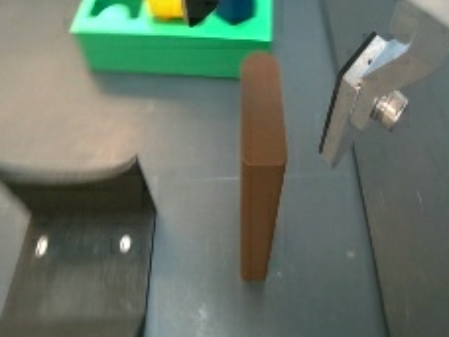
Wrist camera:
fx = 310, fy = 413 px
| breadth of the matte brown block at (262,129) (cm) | 2.2 |
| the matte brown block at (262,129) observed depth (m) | 0.167 |
